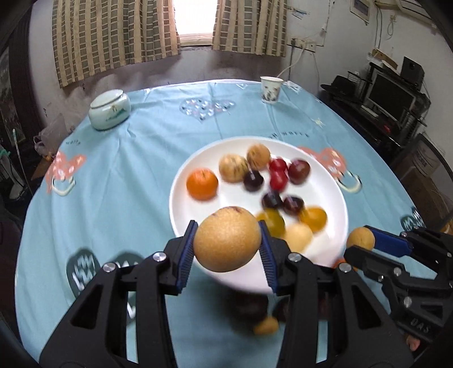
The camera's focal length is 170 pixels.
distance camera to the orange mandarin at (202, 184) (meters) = 0.231
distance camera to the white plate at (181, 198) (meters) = 0.232
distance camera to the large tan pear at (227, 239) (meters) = 0.086
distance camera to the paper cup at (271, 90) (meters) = 0.480
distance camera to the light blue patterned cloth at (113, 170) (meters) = 0.290
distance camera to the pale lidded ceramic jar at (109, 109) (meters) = 0.361
